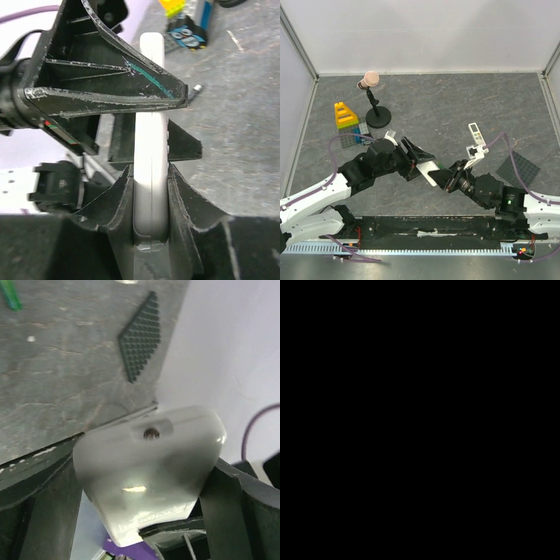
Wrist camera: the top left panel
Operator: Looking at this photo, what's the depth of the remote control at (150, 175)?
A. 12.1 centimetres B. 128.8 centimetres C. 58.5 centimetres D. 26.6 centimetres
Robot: A.
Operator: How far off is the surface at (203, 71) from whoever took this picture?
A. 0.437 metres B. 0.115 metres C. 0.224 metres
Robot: A.
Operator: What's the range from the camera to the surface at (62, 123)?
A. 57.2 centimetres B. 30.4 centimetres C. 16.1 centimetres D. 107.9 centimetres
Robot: C.
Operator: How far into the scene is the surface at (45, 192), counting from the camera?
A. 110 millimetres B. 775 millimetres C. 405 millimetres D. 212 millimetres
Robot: C.
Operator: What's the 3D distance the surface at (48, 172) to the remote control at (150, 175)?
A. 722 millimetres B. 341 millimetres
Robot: B.
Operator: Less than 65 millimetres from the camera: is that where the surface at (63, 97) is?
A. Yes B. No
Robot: B.
